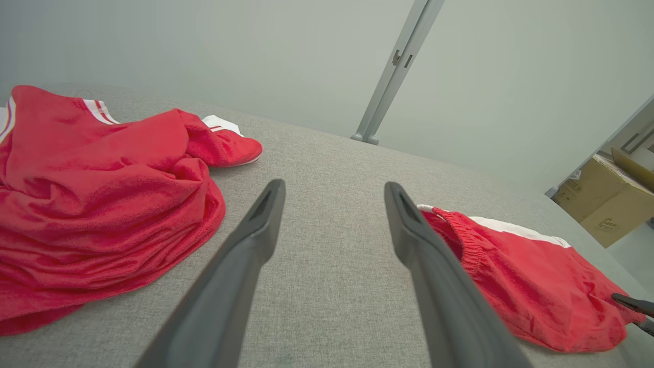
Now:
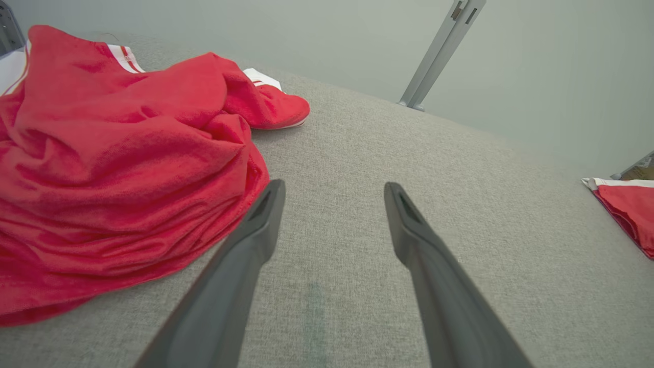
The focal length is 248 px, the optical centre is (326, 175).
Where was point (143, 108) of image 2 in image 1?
[122, 159]
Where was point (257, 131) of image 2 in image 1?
[215, 169]
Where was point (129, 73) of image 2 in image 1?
[102, 124]
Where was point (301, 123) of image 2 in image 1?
[256, 160]
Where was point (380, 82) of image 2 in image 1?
[336, 117]
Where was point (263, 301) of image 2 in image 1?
hidden
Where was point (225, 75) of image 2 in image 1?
[187, 127]
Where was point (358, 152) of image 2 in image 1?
[306, 181]
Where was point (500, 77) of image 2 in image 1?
[438, 110]
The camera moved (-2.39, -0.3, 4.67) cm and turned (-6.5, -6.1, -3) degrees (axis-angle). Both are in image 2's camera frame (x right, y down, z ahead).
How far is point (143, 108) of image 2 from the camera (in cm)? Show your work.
In image 1: (122, 159)
Lens distortion: too large to triangulate
Depth by eye ≈ 11.1 cm
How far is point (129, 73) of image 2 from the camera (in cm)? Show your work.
In image 1: (102, 124)
Lens distortion: too large to triangulate
Depth by eye ≈ 19.5 cm
